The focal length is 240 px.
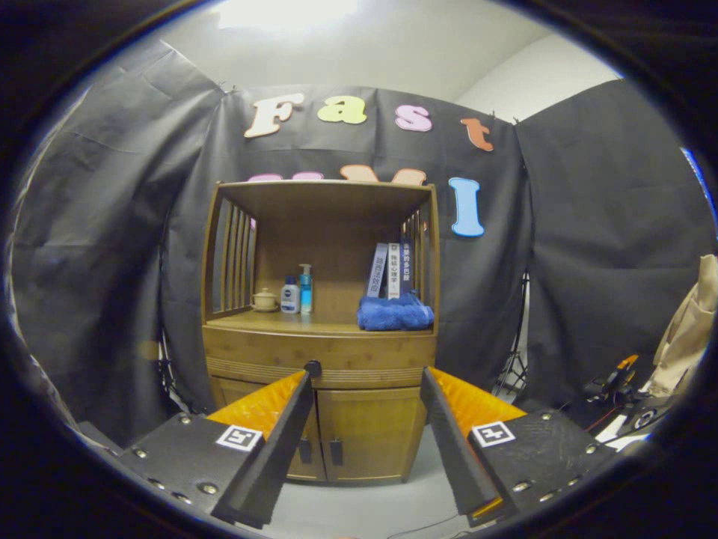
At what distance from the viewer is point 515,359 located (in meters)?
1.043

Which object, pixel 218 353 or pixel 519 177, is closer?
pixel 218 353

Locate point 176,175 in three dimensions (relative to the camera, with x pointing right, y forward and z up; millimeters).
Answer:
(-750, 722, 449)

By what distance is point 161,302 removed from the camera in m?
0.722

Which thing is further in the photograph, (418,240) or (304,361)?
(418,240)

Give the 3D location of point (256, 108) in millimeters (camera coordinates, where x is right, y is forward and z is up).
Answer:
(-495, 839, 885)

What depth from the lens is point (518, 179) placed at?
3.301 ft

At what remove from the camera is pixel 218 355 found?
1.523 feet

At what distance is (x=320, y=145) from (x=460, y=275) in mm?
840

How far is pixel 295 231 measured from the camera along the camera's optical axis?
2.875 feet

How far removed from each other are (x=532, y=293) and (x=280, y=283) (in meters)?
1.150

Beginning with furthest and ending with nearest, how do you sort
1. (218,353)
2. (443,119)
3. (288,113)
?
1. (443,119)
2. (288,113)
3. (218,353)

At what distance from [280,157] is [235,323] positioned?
2.451 ft

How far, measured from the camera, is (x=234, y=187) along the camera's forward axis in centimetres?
55.1

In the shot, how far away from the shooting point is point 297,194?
625mm

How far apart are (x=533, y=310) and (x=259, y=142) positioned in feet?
5.069

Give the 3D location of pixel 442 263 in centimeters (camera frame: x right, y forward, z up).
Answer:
(33.0, 93.3, 3.1)

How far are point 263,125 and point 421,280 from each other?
99.1 centimetres

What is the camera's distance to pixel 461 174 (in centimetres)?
97.6

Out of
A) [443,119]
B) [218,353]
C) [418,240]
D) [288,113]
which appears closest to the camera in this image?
[218,353]

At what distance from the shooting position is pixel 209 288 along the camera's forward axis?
510 mm

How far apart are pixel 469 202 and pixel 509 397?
1.242 meters

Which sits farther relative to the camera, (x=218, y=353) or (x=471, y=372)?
(x=471, y=372)
